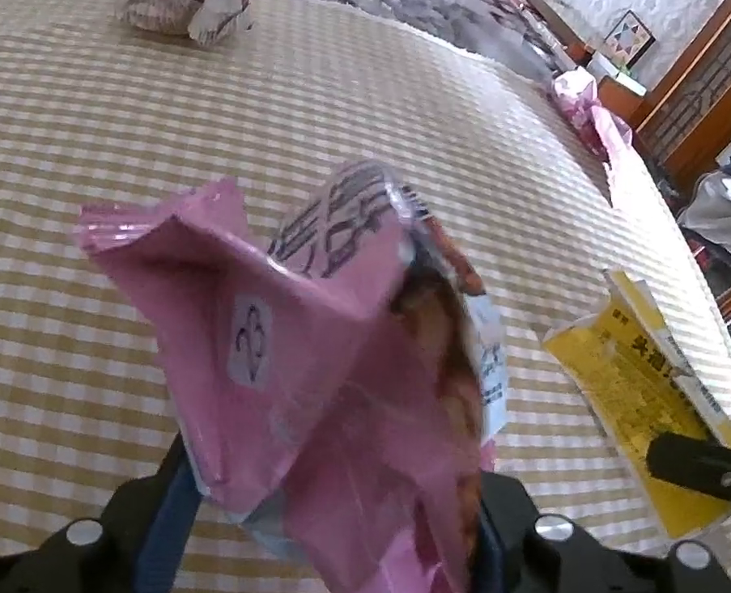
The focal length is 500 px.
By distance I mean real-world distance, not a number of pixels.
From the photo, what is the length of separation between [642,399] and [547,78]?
14.90 inches

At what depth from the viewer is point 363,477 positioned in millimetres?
79

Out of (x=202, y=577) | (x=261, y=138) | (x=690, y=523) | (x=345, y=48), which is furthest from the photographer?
(x=345, y=48)

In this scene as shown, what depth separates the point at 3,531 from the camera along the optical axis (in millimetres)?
98

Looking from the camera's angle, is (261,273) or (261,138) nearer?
(261,273)

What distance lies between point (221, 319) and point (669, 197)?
2.448 metres

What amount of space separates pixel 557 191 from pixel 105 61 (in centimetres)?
28.1

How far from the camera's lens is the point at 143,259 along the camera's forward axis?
86 millimetres

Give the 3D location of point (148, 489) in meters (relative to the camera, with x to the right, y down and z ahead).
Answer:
(-0.041, 0.037, 0.084)

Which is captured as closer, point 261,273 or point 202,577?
point 261,273

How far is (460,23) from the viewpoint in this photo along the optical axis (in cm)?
44.3

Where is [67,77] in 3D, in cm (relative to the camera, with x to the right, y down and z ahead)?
(-14.4, -11.0, 19.7)

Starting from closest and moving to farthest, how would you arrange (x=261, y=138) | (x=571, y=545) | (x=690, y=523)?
1. (x=571, y=545)
2. (x=690, y=523)
3. (x=261, y=138)

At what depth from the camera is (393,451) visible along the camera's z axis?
0.252 ft

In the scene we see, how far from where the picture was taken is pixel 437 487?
0.246ft

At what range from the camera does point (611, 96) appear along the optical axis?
89.79 inches

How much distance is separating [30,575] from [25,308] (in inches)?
3.97

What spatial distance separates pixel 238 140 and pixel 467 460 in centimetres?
18.6

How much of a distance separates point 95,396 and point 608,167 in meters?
0.393

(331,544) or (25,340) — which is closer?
(331,544)

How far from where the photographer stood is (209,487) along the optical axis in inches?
3.29

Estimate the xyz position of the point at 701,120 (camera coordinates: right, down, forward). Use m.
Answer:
(1.691, -0.875, 1.955)

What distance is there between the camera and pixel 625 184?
0.370 metres
